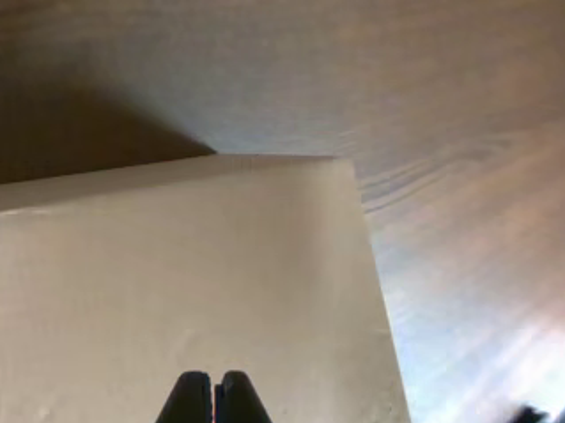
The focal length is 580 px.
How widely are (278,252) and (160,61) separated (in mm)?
141

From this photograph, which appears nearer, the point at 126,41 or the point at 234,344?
the point at 234,344

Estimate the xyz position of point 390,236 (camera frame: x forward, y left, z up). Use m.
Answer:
(0.478, -0.085, -0.020)

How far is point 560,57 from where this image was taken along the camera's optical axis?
25.53 inches

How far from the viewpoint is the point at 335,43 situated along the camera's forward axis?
0.41 m

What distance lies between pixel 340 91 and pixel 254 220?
0.21 meters

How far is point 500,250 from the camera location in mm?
606

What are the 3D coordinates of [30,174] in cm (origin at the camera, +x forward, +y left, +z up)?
(27.4, 12.5, 1.8)

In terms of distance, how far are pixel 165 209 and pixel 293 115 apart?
0.20 metres

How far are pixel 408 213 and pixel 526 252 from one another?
22.4 cm

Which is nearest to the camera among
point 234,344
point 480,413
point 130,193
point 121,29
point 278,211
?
point 130,193

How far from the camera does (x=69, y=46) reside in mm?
279

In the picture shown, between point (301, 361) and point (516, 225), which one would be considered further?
point (516, 225)

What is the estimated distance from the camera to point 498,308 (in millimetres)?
617

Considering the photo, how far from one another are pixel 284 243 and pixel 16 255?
110 mm

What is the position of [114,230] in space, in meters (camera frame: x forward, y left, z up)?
(0.197, 0.059, -0.007)

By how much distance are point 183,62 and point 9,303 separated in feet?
0.63

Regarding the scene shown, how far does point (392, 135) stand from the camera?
465mm

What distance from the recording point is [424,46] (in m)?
0.48

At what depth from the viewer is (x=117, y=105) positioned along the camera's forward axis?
11.83 inches

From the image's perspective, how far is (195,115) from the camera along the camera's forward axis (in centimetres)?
33.5

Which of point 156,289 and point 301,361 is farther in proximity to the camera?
point 301,361

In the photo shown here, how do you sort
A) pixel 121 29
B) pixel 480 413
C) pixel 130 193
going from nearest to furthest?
pixel 130 193
pixel 121 29
pixel 480 413
